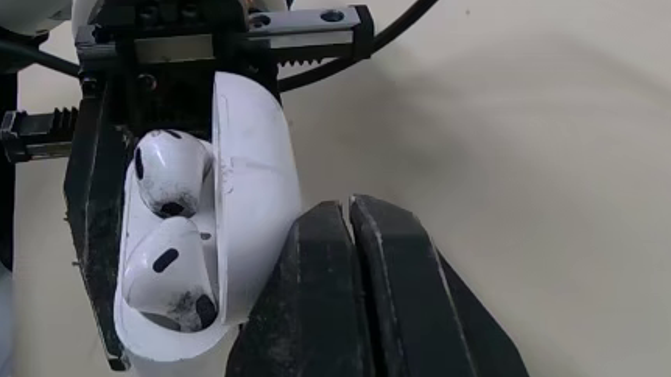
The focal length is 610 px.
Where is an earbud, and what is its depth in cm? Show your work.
Location: (165, 281)
Edges: (154, 231), (176, 327)
Size in the image = √((176 − 154)² + (327 − 231)²) = 98 px
Real size ≈ 1.5 cm
Distance from the camera = focal length × real size / size in the image = 610 × 1.5 / 98 = 9.3 cm
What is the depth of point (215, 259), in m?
0.094
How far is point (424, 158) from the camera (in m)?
0.237
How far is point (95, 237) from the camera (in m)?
0.118
